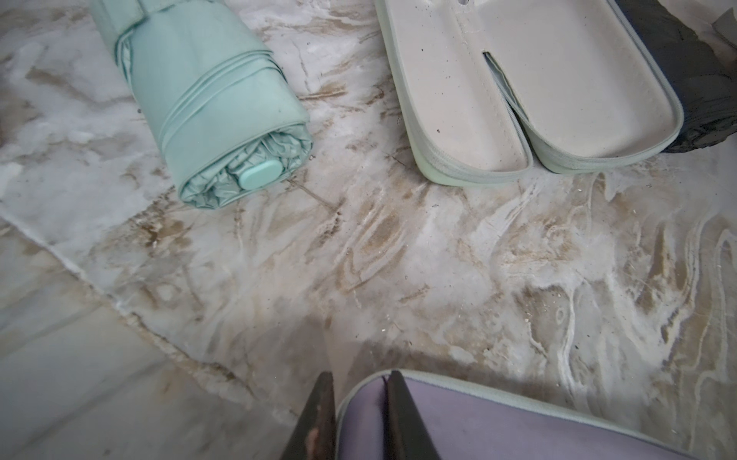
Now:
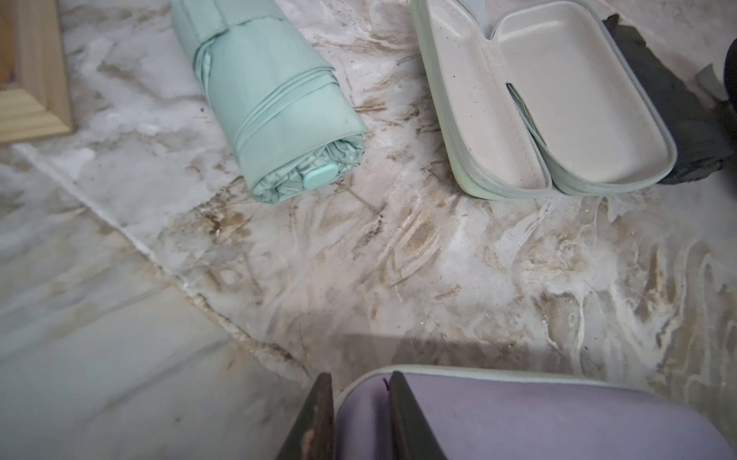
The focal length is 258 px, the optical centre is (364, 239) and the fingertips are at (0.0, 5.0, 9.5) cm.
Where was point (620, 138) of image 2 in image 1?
[616, 104]
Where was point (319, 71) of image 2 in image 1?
[251, 55]
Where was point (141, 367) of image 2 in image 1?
[68, 396]
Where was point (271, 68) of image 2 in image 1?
[195, 57]
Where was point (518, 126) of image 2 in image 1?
[495, 100]
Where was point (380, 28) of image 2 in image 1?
[341, 4]
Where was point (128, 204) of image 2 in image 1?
[57, 220]
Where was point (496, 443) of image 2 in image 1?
out of view
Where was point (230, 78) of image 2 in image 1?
[151, 71]
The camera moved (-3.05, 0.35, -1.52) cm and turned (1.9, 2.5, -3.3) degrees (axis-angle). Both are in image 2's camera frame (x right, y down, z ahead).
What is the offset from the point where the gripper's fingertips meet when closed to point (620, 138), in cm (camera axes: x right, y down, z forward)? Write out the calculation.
In image 1: (616, 104)
Lens distortion: small
Corrected for the turn = (616, 104) rotated by (-1.9, -2.5, 3.3) degrees = (598, 133)
Disparity in x = 598 − 620 = -22 px
Pixels from centre = 598 − 364 = 234 px
Depth = (focal length × move right − pixels from centre × move ahead) / disparity = (258 × (-3.05) − 234 × (-1.52)) / (-22) = (-786.9 − (-355.68)) / (-22) = -431.22 / (-22) = 19.6 cm
Right of the camera ≈ 19.5 cm
Down from the camera ≈ -7.2 cm
Offset = (right, down, depth) − fingertips = (19.5, -7.2, 19.6) − (0.0, 5.0, 9.5) = (19.5, -12.2, 10.1) cm
Between the fingers? no
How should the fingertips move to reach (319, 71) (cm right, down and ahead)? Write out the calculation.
In image 1: (251, 55)
Lens distortion: small
Corrected for the turn = (251, 55) rotated by (-1.9, -2.5, 3.3) degrees = (251, 58)
Disparity in x = 251 − 319 = -68 px
Pixels from centre = 251 − 364 = -113 px
Depth = (focal length × move right − pixels from centre × move ahead) / disparity = (258 × (-3.05) − (-113) × (-1.52)) / (-68) = (-786.9 − 171.76) / (-68) = -958.66 / (-68) = 14.1 cm
Right of the camera ≈ -2.4 cm
Down from the camera ≈ -8.6 cm
Offset = (right, down, depth) − fingertips = (-2.4, -8.6, 14.1) − (0.0, 5.0, 9.5) = (-2.4, -13.6, 4.6) cm
Between the fingers? no
